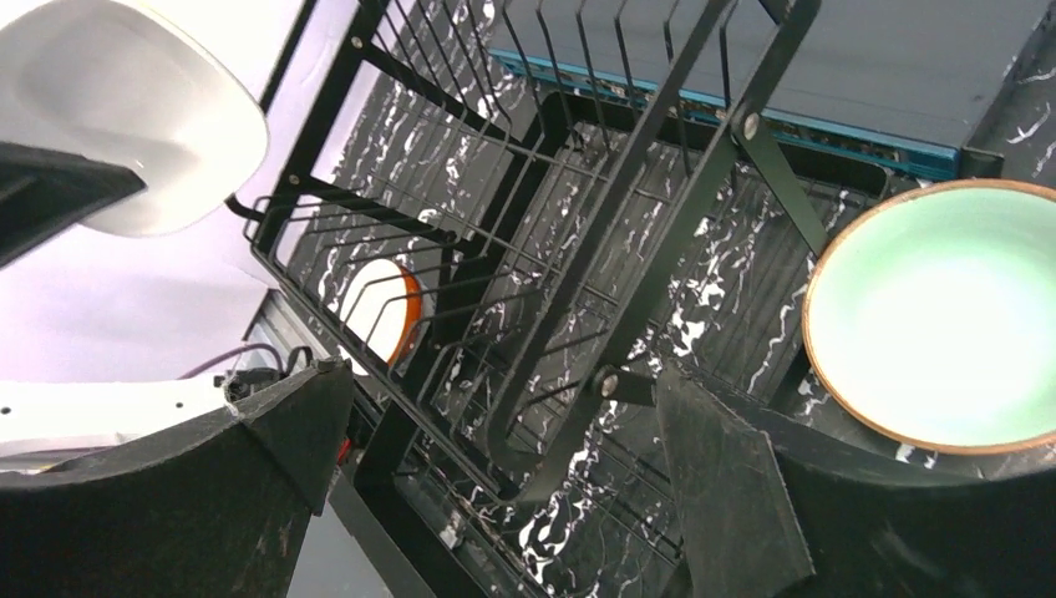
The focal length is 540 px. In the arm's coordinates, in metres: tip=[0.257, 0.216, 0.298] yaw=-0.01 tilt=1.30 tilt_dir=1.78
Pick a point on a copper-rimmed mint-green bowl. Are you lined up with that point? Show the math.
Copper-rimmed mint-green bowl: at (929, 305)
Spot straight below the gripper: (528, 376)
Error right in the image: about 0.102 m
Error up in the image: about 0.046 m
Image right, in the arm's axes = (cos(yaw), sin(yaw)) = (cos(-0.01), sin(-0.01)) = (1.000, -0.010)
Image up, in the arm's axes = (-sin(yaw), cos(yaw)) = (0.010, 1.000)
Move = error right * image right + error up * image up = 0.102 * (1.000, -0.010) + 0.046 * (0.010, 1.000) = (0.102, 0.045) m
Target = tip + move = (0.257, 0.216) + (0.102, 0.045) = (0.359, 0.261) m
Distance to move = sqrt(0.102^2 + 0.045^2) = 0.111 m
Lined up (within 0.02 m)? 0.111 >= 0.02, so no
